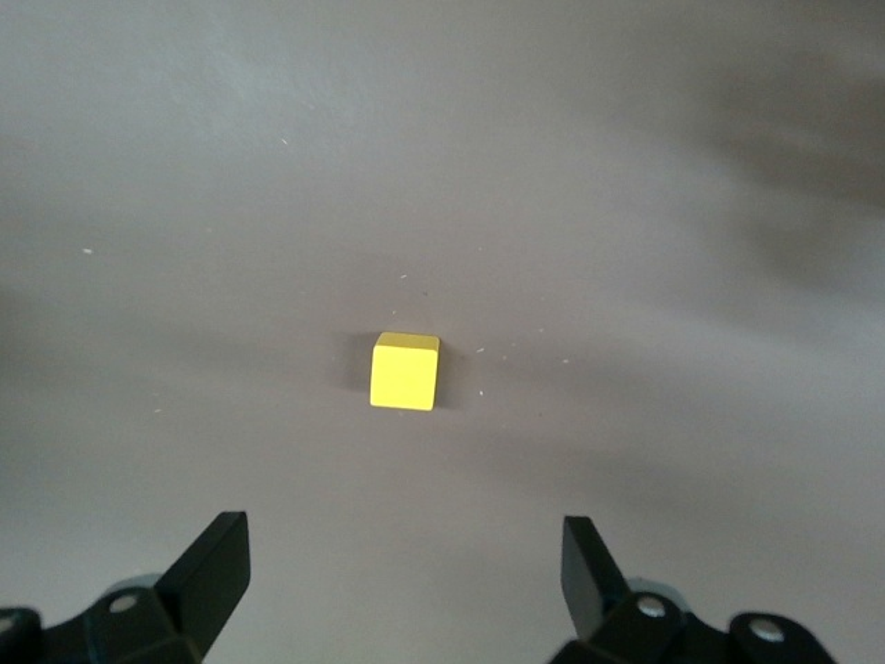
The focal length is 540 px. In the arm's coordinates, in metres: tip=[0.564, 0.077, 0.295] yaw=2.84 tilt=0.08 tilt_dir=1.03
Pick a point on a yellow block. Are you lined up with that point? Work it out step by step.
Yellow block: at (404, 358)
Going straight down, the gripper lands at: (435, 344)
Error right in the image ≈ -0.023 m
Error up in the image ≈ -0.008 m
Image right, in the arm's axes = (cos(yaw), sin(yaw)) = (cos(2.84), sin(2.84)) = (-0.955, 0.297)
Image up, in the arm's axes = (-sin(yaw), cos(yaw)) = (-0.297, -0.955)
Move = error right × image right + error up × image up = -0.023 × (-0.955, 0.297) + (-0.008) × (-0.297, -0.955) = (0.024, 0.001) m
Goal = tip + move = (0.564, 0.077) + (0.024, 0.001) = (0.588, 0.078) m
Distance to move = √(0.024² + 0.001²) = 0.024 m
Lined up (within 0.02 m)? 0.024 ≥ 0.02, so no
